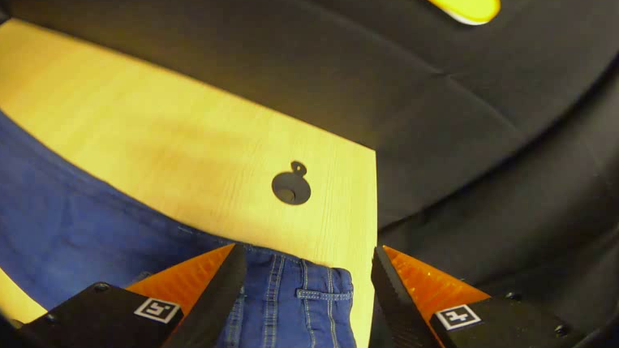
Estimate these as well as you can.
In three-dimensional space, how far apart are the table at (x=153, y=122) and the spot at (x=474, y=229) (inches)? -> My estimate is 23.6 inches.
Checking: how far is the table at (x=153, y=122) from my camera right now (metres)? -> Close to 0.307 metres.
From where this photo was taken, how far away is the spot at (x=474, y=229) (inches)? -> 17.1 inches or so.
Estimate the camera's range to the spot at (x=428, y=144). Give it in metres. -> The spot at (x=428, y=144) sits about 0.367 metres away.
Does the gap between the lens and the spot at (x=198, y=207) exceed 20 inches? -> No
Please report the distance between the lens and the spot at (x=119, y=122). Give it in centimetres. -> Estimated at 28.2 centimetres.
